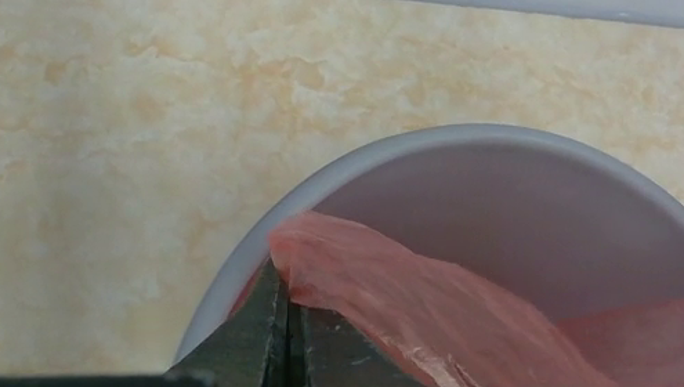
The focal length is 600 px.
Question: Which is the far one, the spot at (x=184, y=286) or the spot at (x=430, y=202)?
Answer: The spot at (x=184, y=286) is deeper.

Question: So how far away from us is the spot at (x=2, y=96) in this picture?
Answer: Approximately 41.9 cm.

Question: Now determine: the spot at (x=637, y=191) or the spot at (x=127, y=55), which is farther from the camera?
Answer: The spot at (x=127, y=55) lies farther out.

